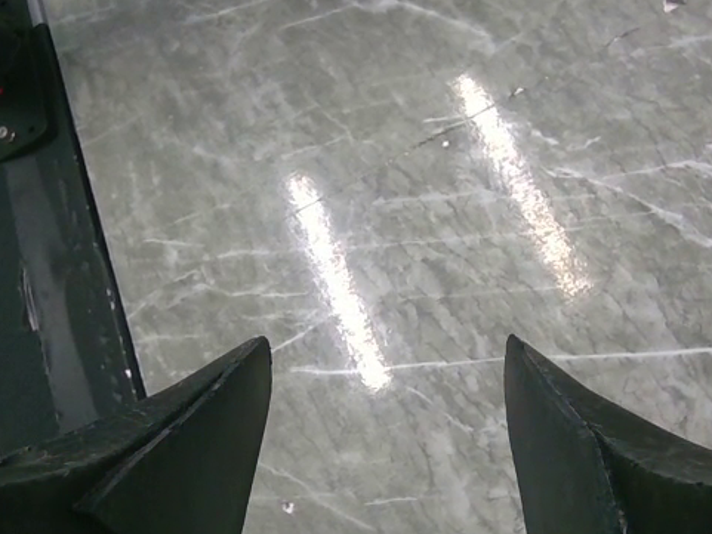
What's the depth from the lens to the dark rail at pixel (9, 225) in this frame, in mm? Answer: 479 millimetres.
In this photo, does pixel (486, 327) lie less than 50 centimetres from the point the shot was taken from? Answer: Yes.
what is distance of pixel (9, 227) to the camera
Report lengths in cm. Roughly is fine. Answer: 48 centimetres.
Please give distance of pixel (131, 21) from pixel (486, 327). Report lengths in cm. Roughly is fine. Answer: 39 centimetres.
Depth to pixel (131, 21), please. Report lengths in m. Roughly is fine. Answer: 0.50 metres.
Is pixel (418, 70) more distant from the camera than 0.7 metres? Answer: No.
